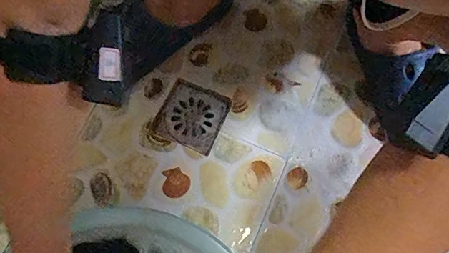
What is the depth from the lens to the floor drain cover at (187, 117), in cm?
62.6
